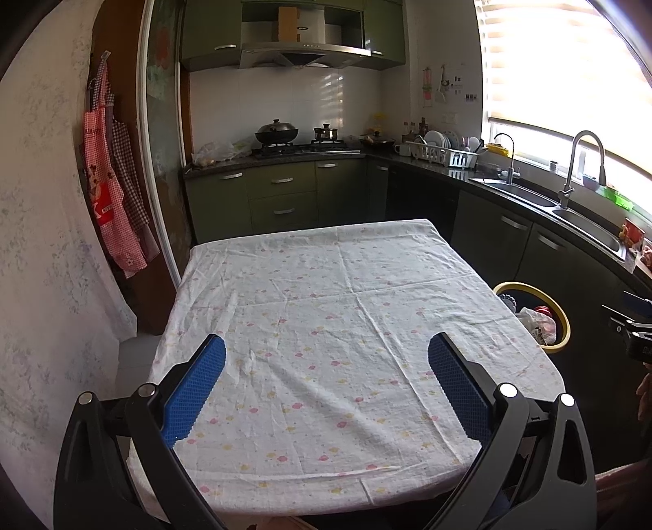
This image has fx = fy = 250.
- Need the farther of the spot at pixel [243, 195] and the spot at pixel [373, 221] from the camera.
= spot at pixel [373, 221]
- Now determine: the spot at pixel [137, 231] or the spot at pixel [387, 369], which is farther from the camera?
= spot at pixel [137, 231]
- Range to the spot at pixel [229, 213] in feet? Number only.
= 5.1
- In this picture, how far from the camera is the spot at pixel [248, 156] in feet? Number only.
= 5.4
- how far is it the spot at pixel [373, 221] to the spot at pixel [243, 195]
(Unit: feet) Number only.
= 3.0
